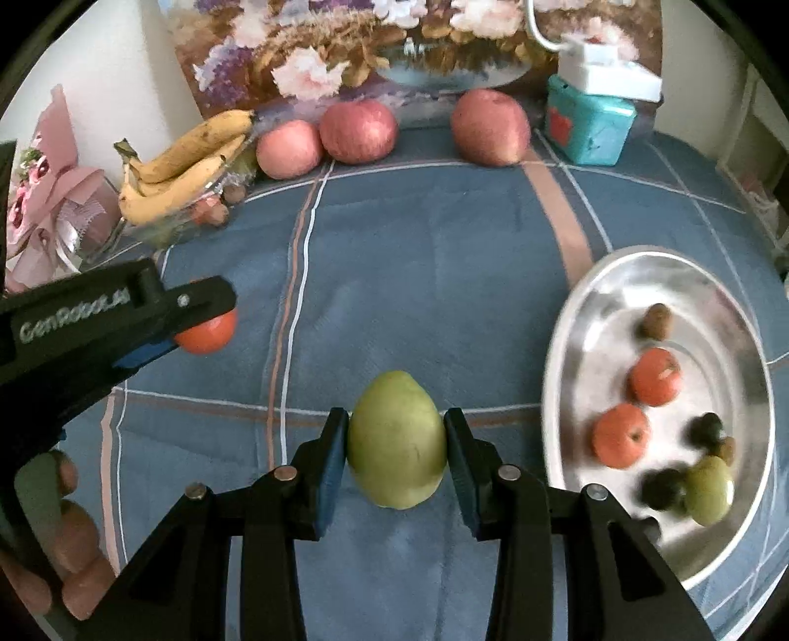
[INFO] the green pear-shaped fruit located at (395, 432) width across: 0.033 metres
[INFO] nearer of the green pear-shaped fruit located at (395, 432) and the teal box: The green pear-shaped fruit
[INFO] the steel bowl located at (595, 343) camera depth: 0.158 metres
